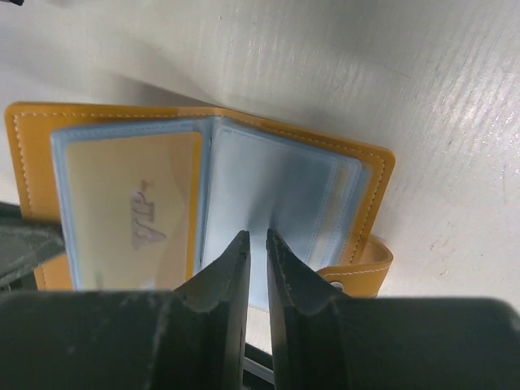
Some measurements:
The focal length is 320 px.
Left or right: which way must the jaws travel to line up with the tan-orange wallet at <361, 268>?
right

